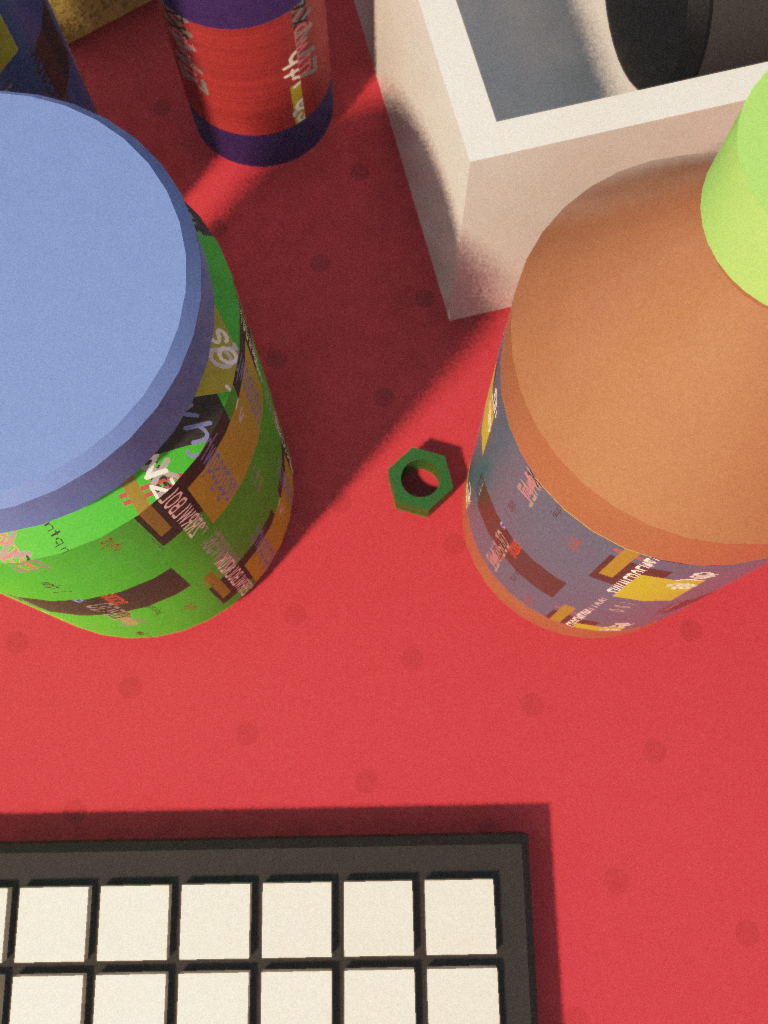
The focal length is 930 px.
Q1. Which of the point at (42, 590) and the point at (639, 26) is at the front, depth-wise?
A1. The point at (42, 590)

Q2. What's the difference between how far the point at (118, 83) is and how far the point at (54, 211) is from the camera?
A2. Approx. 14.8 cm

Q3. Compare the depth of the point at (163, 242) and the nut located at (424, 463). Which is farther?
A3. The nut located at (424, 463)

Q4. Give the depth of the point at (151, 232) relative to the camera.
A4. Approx. 14.8 cm

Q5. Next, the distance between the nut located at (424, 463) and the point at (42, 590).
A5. Approx. 11.4 cm

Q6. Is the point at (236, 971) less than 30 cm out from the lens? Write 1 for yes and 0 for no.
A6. 1

